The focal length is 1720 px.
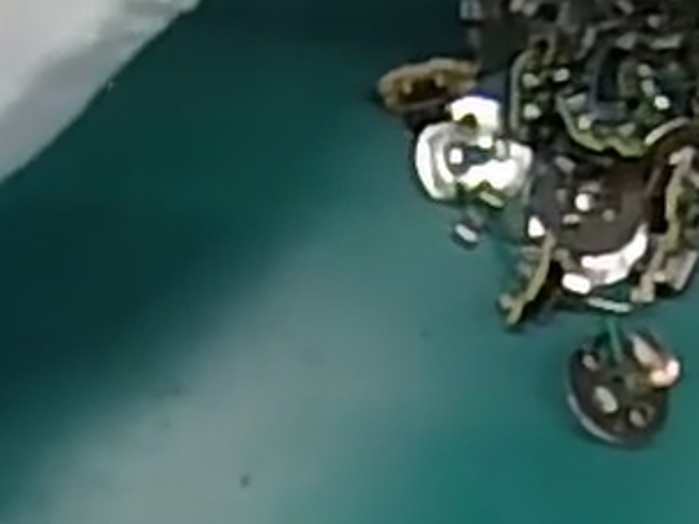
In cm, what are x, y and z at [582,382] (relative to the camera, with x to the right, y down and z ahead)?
(3.1, 1.6, 22.7)

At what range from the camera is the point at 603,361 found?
22.9cm

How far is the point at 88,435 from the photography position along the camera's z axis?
0.928ft

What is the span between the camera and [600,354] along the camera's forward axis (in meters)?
0.229

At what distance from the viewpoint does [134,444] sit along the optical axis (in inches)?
11.33

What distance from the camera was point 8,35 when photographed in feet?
0.458

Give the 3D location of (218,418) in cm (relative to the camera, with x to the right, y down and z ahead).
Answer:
(-2.2, 2.6, 29.1)

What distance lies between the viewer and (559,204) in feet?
0.757

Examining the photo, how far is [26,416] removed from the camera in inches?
10.87

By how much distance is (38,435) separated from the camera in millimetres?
279

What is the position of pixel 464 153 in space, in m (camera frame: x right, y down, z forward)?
(0.016, -0.015, 0.236)

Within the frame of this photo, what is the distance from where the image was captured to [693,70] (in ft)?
0.761
